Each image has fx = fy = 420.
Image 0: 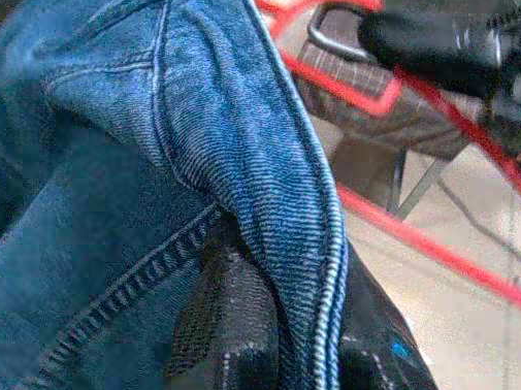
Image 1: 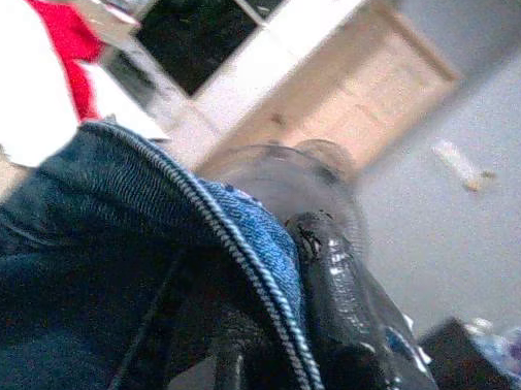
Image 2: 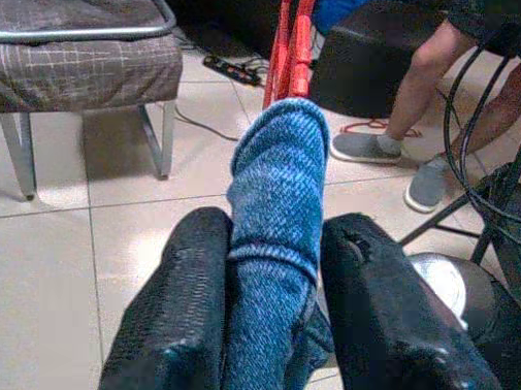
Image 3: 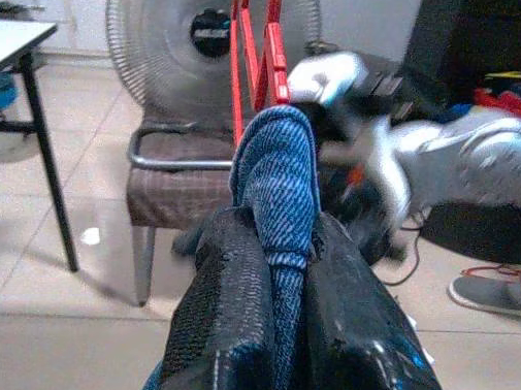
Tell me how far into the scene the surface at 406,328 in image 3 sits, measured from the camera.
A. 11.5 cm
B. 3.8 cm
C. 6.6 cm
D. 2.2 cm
C
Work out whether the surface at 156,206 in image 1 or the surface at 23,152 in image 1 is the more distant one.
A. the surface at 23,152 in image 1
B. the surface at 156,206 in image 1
A
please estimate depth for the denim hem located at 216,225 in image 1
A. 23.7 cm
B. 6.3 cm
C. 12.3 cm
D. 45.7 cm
B
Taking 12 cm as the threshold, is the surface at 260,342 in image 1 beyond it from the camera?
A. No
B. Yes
A
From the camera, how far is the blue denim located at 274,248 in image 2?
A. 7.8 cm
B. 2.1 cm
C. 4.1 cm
A
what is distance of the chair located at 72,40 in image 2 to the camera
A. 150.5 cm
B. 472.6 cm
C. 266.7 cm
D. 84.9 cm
D
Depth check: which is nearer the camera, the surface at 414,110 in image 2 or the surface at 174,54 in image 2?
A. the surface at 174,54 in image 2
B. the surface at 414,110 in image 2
A
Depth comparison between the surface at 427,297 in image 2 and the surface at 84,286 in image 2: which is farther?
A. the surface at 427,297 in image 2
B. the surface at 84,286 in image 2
B
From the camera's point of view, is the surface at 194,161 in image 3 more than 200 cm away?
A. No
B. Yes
A
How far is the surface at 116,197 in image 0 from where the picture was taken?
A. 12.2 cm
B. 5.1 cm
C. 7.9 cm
A
